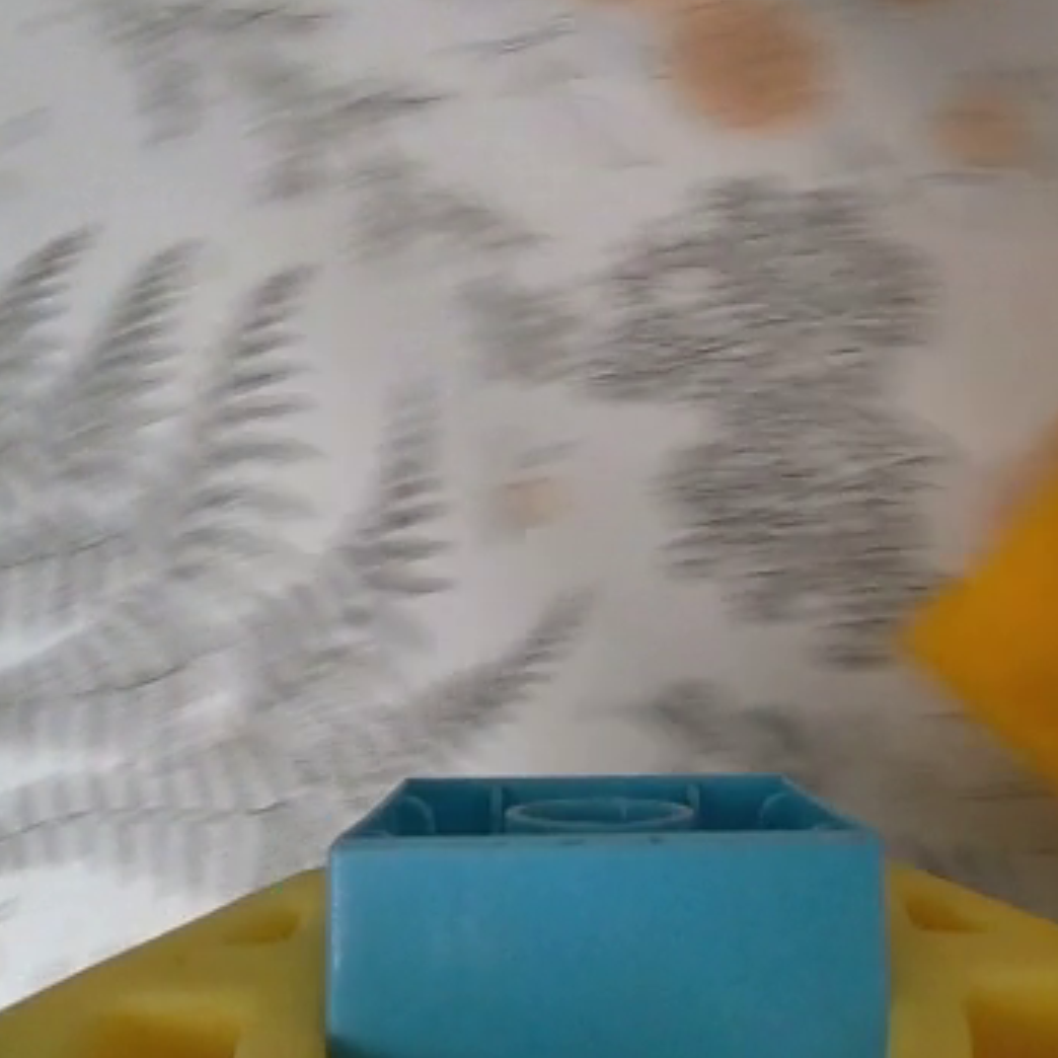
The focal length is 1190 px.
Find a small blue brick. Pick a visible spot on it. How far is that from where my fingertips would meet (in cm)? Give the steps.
Where the fingertips would meet: pixel (598, 931), depth: about 9.3 cm
Small blue brick: pixel (597, 980), depth: about 6.5 cm
Forward = object depth - fingertip depth = 6.5 - 9.3 = -2.8 cm
Right of the fingertips: about 0.0 cm
Down from the fingertips: about -0.8 cm
Total distance = sqrt(forward^2 + right^2 + down^2) = sqrt((-2.8)^2 + 0.0^2 + (-0.8)^2) = 2.9 cm
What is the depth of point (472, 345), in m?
0.195
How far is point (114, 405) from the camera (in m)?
0.190
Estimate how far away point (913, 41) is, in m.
0.215
